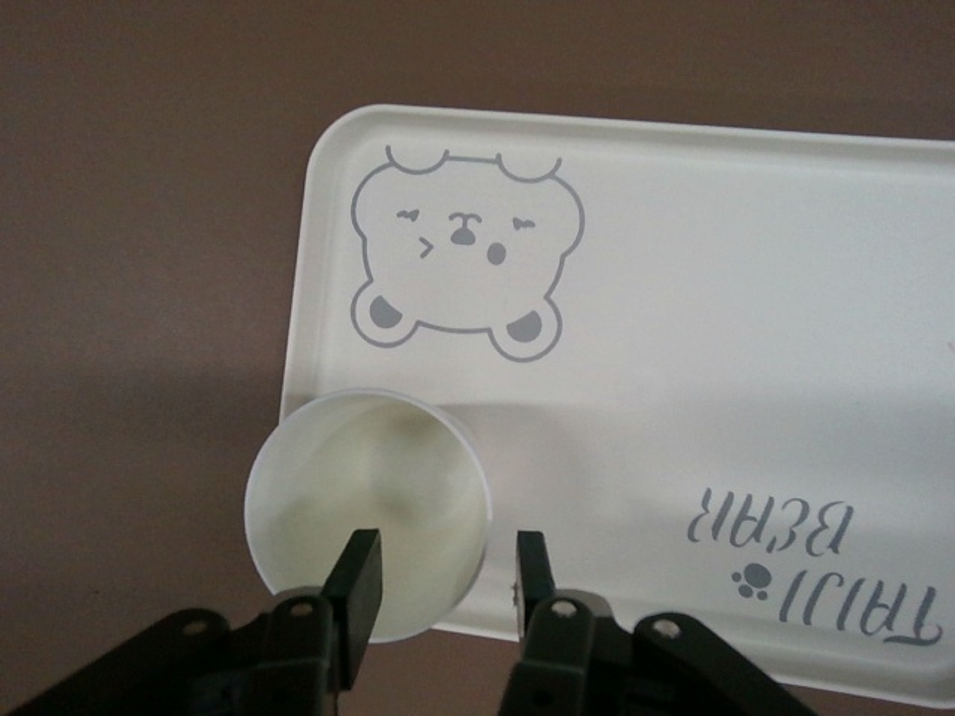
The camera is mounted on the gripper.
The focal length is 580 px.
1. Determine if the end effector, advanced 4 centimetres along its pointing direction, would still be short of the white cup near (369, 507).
yes
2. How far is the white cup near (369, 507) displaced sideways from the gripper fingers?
Best guess: 1.5 inches to the left.
